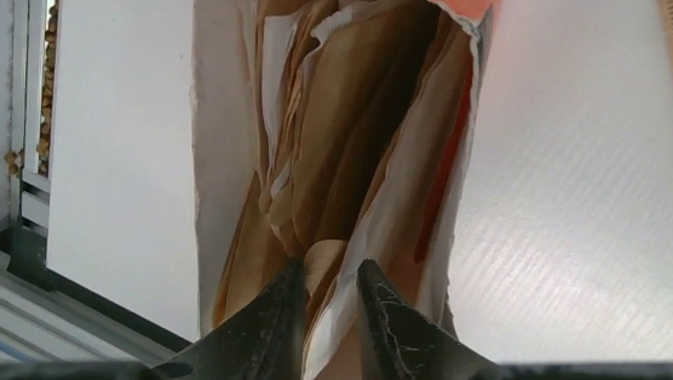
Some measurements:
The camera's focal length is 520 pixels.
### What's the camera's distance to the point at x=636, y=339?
The point at x=636, y=339 sits 24.4 centimeters from the camera.

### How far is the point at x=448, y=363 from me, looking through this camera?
The depth of the point at x=448, y=363 is 7.5 centimeters.

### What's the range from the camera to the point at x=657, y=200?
Along the camera's viewing axis, the point at x=657, y=200 is 21.7 centimeters out.

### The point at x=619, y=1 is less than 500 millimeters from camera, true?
Yep.

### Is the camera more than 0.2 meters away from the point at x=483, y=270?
Yep.

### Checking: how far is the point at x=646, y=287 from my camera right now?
The estimated depth of the point at x=646, y=287 from the camera is 23.2 centimeters.

